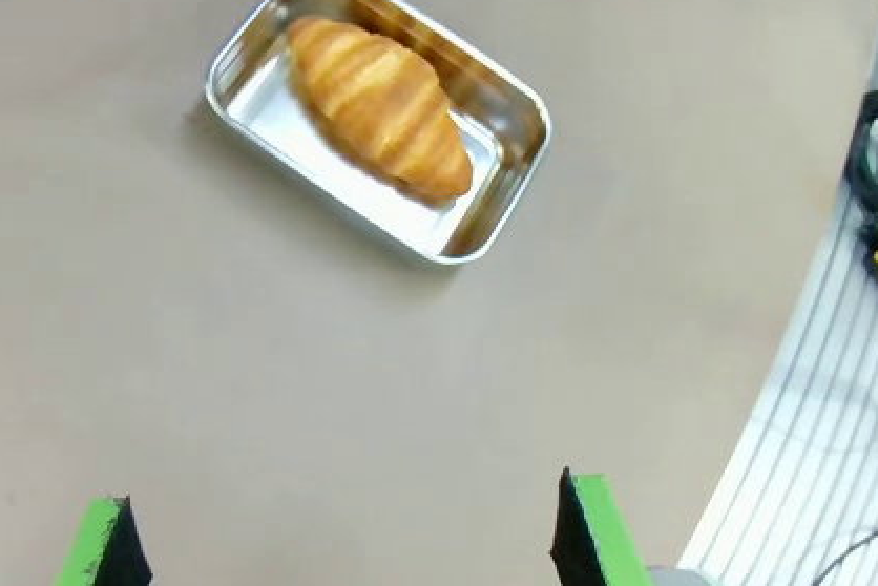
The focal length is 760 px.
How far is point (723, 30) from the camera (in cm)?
55.4
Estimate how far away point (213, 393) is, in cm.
42.9
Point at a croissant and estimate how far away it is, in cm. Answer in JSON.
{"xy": [377, 97], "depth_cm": 43.7}
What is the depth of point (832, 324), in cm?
68.0
